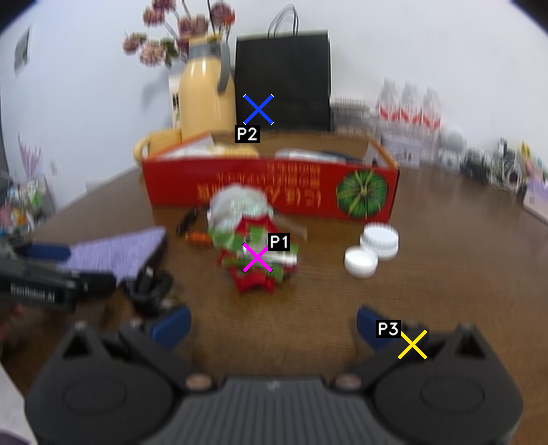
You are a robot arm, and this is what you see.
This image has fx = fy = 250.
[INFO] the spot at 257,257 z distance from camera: 19cm
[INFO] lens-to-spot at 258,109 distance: 60cm
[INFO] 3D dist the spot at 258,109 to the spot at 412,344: 67cm
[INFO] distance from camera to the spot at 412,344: 7cm
